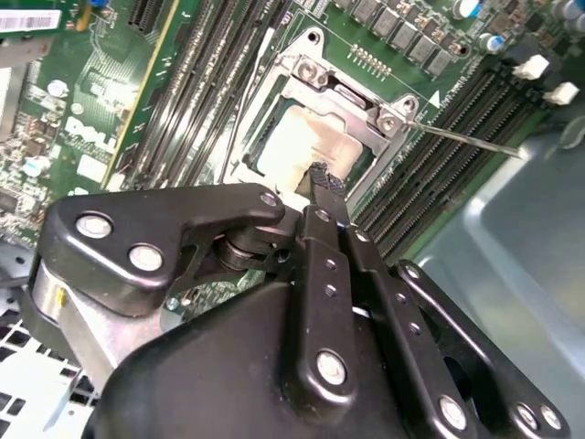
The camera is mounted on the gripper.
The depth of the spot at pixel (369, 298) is 96 millimeters.
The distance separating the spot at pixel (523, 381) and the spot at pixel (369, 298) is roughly 44 millimeters.
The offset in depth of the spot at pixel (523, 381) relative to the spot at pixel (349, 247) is -25 millimeters.
